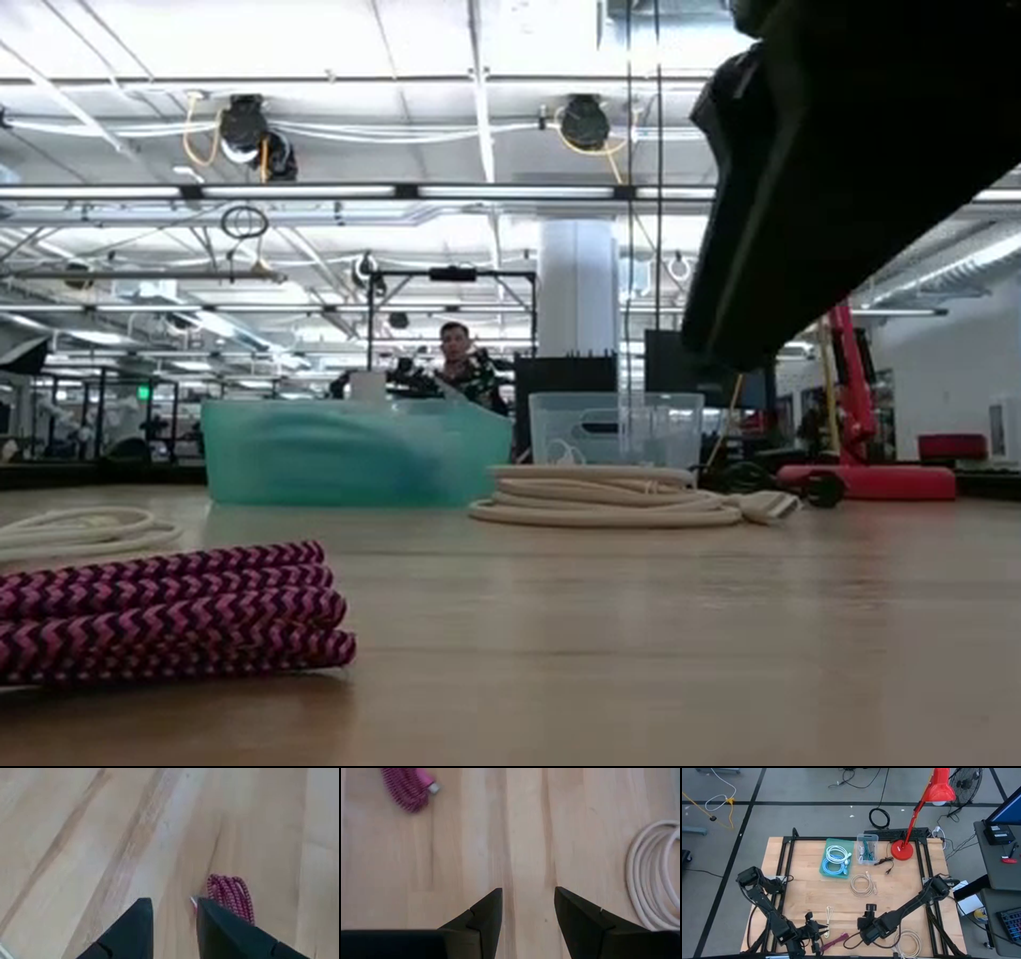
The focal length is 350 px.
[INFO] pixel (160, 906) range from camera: 9.7 in.
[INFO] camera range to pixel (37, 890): 9.3 in.
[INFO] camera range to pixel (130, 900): 9.6 in.
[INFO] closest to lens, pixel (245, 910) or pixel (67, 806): Pixel (245, 910).
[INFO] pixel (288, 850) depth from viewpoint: 11.6 in.
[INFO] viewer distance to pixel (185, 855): 10.8 in.
